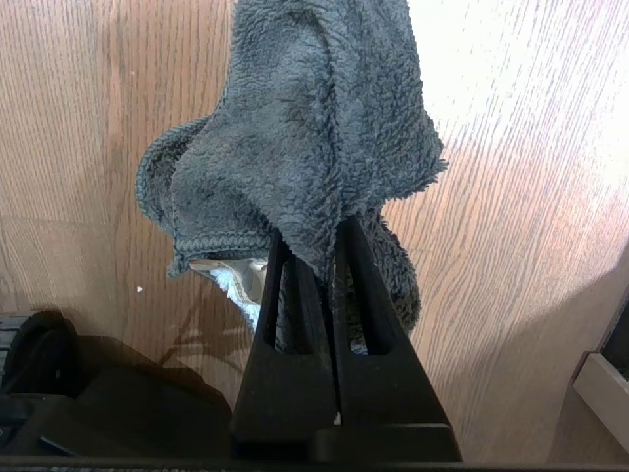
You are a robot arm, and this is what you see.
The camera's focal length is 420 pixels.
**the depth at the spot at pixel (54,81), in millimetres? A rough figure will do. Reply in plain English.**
The camera's distance to the spot at pixel (54,81) comes out to 410 mm.

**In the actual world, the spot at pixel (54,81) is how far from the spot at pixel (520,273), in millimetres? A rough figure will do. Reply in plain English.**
distance from the spot at pixel (54,81) to the spot at pixel (520,273) is roughly 547 mm

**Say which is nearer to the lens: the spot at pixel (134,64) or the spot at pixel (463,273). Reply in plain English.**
In this photo, of the spot at pixel (134,64) and the spot at pixel (463,273), the one closer to the camera is the spot at pixel (134,64).

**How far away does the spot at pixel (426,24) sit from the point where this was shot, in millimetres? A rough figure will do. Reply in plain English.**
The spot at pixel (426,24) sits 397 mm from the camera.

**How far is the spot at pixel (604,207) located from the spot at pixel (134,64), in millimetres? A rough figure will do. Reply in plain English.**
A straight line from the spot at pixel (604,207) to the spot at pixel (134,64) would be 511 mm long.

